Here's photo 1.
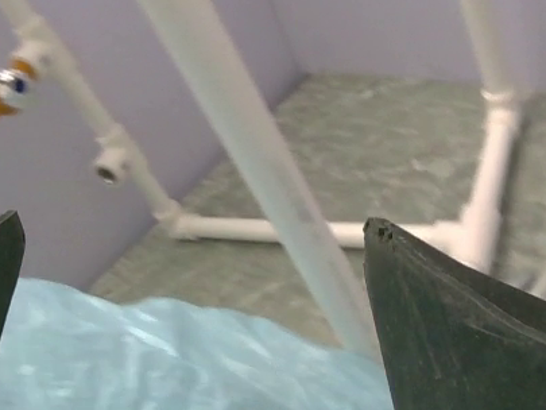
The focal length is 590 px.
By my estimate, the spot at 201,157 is 87.7 cm from the camera.
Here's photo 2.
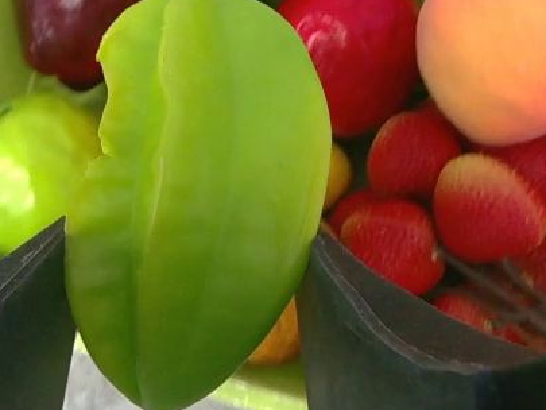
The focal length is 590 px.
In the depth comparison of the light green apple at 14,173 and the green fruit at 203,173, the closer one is the green fruit.
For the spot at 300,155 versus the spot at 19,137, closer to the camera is the spot at 300,155.
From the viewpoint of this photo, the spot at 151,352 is 12.2 cm away.
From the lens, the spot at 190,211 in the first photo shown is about 79.7 cm away.
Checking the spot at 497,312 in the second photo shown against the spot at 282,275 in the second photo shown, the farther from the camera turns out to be the spot at 497,312 in the second photo shown.
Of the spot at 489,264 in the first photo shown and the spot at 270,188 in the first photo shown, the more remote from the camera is the spot at 489,264 in the first photo shown.
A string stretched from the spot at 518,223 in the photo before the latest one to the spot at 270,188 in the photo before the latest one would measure 36.9 cm.
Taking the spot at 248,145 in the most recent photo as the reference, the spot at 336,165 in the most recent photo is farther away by 14.3 cm.
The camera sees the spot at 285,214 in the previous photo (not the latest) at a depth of 28.3 cm.
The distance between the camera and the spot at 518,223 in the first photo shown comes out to 56.6 cm.
